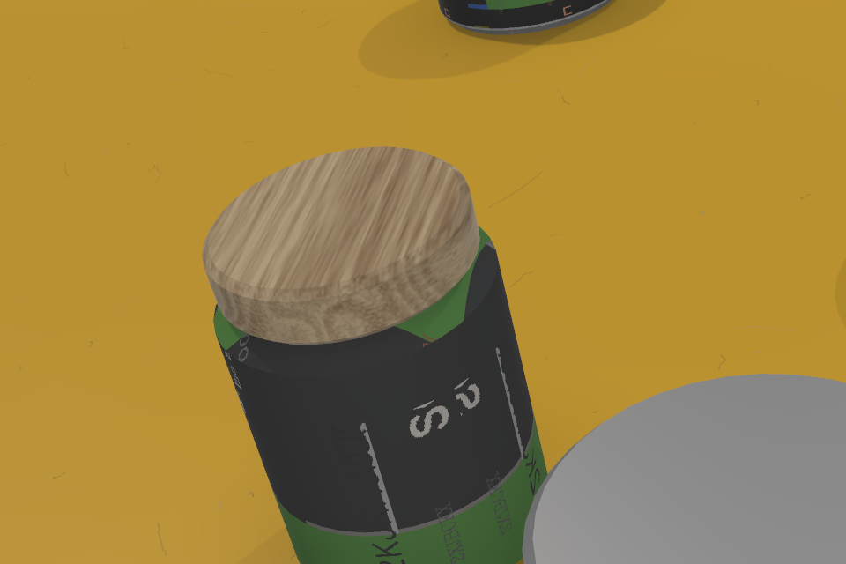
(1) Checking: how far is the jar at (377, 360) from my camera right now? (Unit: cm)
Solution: 32.5
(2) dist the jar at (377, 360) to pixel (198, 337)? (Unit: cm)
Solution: 18.2
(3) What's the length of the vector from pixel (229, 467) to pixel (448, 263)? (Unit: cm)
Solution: 13.6
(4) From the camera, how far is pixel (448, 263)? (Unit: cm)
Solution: 32.8
